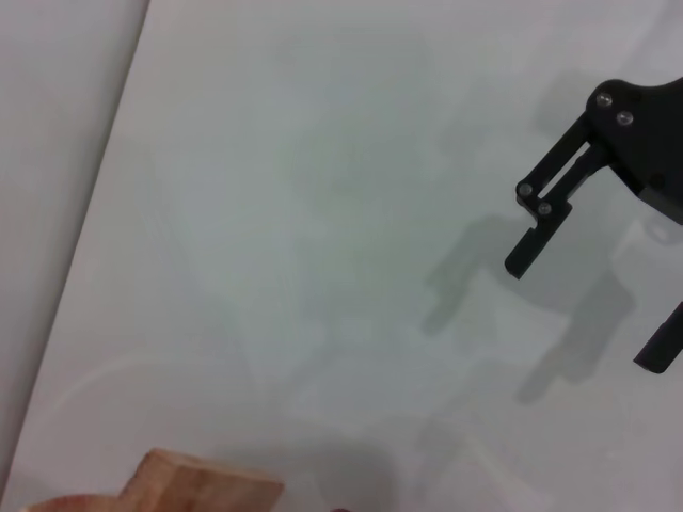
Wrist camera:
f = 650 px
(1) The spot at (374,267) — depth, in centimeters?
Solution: 37.9
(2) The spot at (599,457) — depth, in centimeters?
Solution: 31.9
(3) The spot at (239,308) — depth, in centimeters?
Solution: 38.8
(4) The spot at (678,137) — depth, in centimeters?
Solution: 22.6
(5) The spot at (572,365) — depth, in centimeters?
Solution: 33.7
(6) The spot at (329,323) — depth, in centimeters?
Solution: 37.3
